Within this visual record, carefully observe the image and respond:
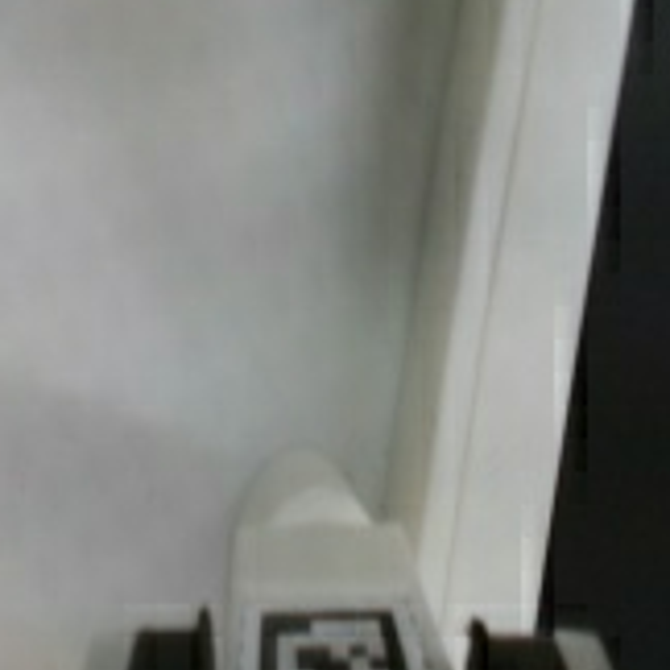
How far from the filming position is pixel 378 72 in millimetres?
157

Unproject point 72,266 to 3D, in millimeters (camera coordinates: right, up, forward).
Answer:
(-59, 9, 143)

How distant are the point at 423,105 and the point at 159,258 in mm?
66

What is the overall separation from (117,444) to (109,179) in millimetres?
34

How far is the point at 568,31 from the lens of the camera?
0.139 meters

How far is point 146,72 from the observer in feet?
0.474

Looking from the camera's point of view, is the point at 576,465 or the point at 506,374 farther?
the point at 576,465

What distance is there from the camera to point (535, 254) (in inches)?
5.52

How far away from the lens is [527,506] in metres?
0.142

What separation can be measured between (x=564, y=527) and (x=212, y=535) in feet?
0.302

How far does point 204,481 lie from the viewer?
5.98 inches

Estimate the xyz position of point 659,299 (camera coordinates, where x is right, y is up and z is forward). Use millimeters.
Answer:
(86, 5, 180)

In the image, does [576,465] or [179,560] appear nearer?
[179,560]

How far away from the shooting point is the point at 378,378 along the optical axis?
0.527 feet

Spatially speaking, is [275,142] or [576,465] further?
[576,465]

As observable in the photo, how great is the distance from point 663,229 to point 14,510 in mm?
167

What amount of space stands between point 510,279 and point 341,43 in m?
0.050

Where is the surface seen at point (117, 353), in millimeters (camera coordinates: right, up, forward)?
(-49, -2, 146)

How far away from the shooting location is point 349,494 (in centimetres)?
15.8

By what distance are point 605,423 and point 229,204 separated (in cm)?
10.4

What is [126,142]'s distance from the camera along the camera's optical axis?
14.4cm
